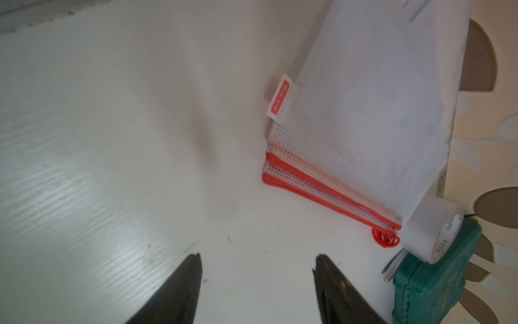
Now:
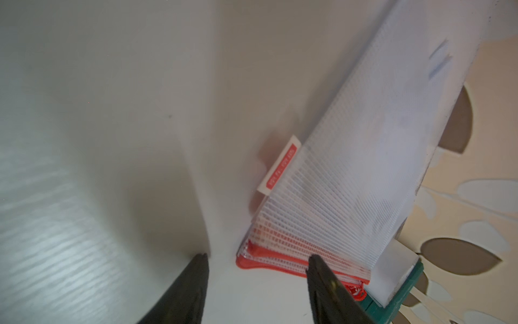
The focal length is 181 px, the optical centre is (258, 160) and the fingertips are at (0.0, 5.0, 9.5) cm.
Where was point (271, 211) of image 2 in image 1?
[279, 132]
